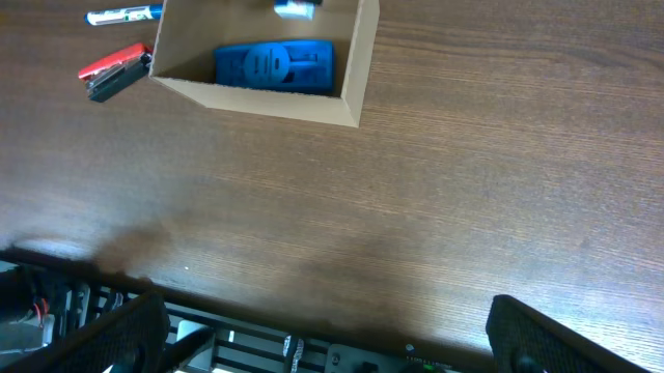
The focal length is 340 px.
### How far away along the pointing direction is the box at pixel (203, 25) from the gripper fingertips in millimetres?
Roughly 341 millimetres ahead of the tips.

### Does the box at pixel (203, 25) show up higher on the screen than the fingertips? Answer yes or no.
Yes.

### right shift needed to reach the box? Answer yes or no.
no

